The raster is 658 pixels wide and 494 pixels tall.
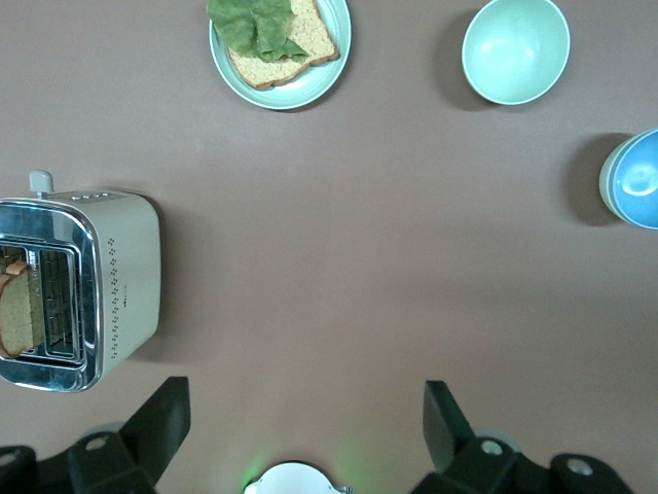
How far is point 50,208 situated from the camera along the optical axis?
18.18 inches

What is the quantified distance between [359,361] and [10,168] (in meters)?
0.65

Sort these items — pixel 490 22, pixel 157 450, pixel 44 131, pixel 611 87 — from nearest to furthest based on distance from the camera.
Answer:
pixel 157 450 → pixel 490 22 → pixel 611 87 → pixel 44 131

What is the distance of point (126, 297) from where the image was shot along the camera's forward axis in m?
0.55

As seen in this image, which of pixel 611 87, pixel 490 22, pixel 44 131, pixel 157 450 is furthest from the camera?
pixel 44 131

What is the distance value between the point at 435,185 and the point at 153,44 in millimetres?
468

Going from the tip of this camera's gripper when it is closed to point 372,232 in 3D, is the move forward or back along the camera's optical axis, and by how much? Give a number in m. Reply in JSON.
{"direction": "forward", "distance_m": 0.459}

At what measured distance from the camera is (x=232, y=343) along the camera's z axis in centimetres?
68.0

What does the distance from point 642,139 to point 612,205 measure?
89 mm

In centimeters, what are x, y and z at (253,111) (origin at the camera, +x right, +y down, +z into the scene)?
(-11.8, -20.9, 59.6)

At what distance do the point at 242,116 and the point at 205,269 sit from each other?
0.818ft

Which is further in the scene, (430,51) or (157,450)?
(430,51)

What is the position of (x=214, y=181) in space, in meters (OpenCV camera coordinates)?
(-0.184, -0.109, 0.622)

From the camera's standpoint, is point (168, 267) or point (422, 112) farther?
point (168, 267)

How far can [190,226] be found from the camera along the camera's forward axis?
641 millimetres

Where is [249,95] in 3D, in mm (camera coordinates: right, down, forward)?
(-120, -226, 575)

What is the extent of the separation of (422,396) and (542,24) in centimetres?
58.2

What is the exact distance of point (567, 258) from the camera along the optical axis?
24.19 inches

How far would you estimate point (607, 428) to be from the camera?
668 millimetres

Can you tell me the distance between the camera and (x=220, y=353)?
686 mm

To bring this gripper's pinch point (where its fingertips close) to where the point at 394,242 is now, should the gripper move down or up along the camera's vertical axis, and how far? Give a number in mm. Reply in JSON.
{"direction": "up", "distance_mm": 76}

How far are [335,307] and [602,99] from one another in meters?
0.50

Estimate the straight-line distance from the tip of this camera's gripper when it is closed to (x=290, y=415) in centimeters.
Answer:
58.8

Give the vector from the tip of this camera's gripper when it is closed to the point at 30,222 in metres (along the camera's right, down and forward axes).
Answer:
(-0.343, -0.096, 0.298)

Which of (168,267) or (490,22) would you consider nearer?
(490,22)

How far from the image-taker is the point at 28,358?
50.8 cm

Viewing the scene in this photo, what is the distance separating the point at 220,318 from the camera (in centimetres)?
67.2
